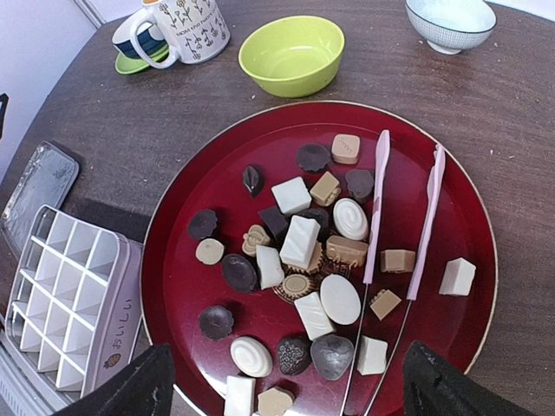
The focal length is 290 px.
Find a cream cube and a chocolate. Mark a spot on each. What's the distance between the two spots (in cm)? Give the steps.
Cream cube: at (457, 277), depth ≈ 18.0 cm
Chocolate: at (239, 273), depth ≈ 23.0 cm
Offset across the image ≈ 15.9 cm
Depth offset = 23.0 − 18.0 = 5.0 cm
Total distance = √(offset across the image² + depth offset²) = √(15.9² + 5.0²) = 16.7 cm
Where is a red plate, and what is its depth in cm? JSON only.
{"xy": [182, 286], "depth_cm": 25.6}
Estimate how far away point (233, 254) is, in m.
0.239
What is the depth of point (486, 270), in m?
0.184
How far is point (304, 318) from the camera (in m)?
0.206
